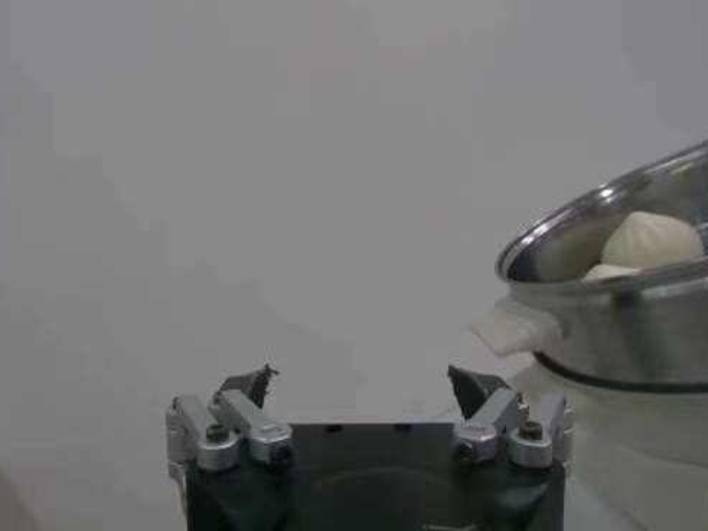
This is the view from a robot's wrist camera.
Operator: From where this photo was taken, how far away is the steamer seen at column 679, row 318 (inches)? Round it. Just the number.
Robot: 10
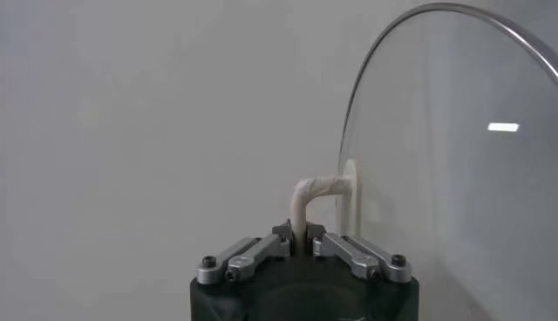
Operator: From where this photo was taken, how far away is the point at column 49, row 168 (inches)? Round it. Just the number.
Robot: 24
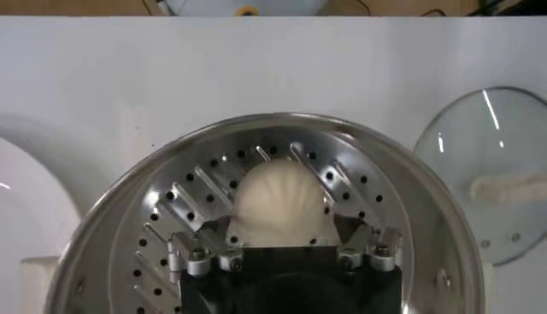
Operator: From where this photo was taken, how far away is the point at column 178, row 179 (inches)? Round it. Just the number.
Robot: 9
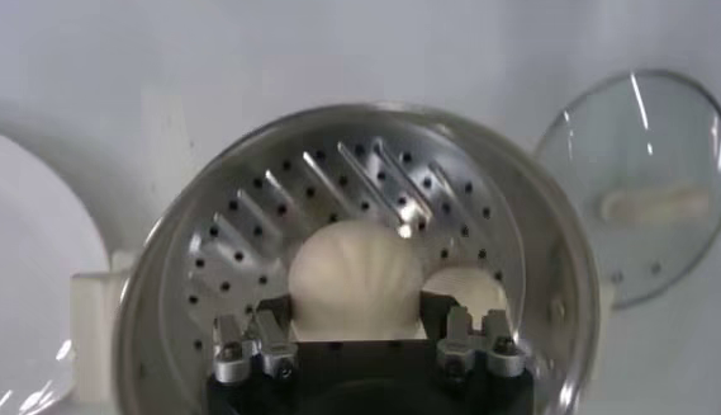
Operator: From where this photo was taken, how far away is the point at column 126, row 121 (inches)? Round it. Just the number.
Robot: 16
